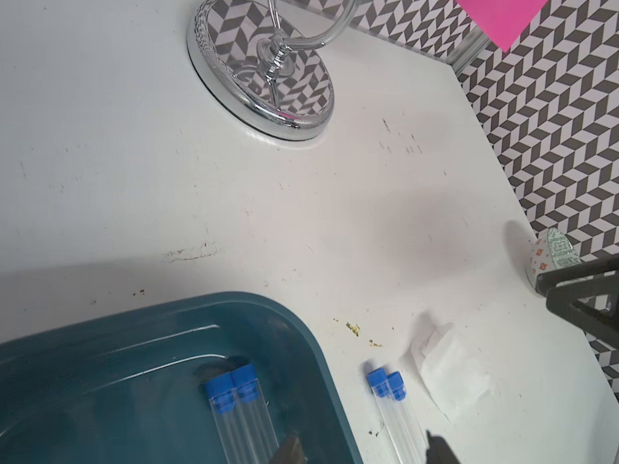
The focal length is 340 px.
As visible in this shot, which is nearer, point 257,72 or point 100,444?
point 100,444

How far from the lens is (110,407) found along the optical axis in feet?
0.607

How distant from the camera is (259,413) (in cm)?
21.5

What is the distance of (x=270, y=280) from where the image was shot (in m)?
0.267

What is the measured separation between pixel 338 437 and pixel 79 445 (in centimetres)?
12.8

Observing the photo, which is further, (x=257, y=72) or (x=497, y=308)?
(x=497, y=308)

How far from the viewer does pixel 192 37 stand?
0.319 metres

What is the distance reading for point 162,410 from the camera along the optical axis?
19.5cm

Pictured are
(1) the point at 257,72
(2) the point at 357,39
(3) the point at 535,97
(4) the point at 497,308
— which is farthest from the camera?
(3) the point at 535,97

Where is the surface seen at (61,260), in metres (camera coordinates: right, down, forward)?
(-0.139, 0.016, 0.207)

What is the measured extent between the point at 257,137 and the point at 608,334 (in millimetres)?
313

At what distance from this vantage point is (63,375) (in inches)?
6.67

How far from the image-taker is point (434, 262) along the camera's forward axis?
1.268 feet

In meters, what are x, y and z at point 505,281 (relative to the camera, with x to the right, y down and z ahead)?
(0.284, 0.067, 0.454)

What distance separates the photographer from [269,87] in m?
0.328

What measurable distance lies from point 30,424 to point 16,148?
0.480 feet

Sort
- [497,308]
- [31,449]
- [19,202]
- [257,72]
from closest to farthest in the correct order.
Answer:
1. [31,449]
2. [19,202]
3. [257,72]
4. [497,308]

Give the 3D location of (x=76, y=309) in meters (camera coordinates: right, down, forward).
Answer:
(-0.127, 0.041, 0.200)

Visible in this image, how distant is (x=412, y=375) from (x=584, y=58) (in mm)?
603

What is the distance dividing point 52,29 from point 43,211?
137 mm

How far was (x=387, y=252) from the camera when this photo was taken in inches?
13.83

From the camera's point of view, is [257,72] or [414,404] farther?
[257,72]

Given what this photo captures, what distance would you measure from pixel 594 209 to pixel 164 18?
2.273 feet
